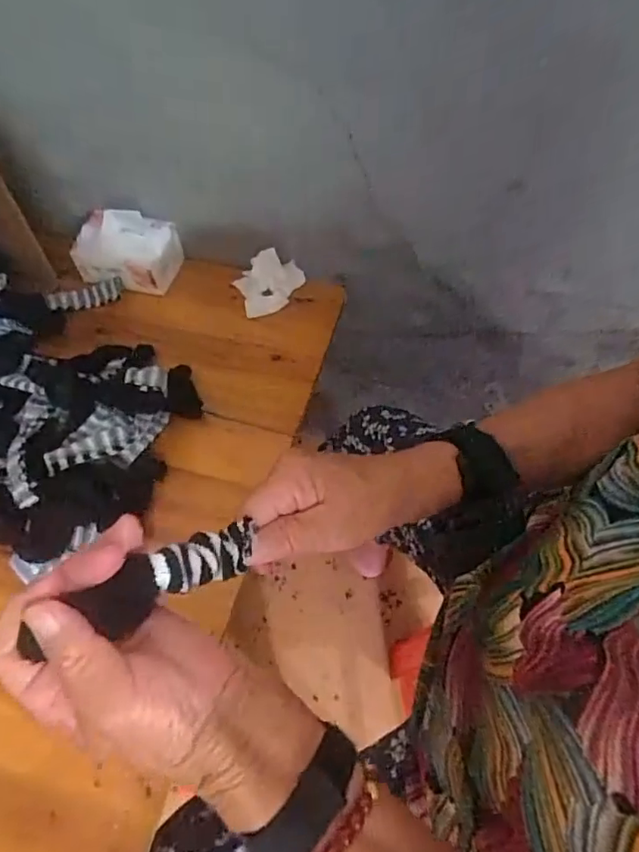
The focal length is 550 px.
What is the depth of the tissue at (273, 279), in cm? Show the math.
Opposite edges: (293, 260), (246, 316)
Physical size ~ 10.8 cm
Apparent size = sqrt((293 - 246)**2 + (316 - 260)**2) = 73 px
Depth = focal length * physical size / apparent size = 550 * 10.8 / 73 = 81.4 cm
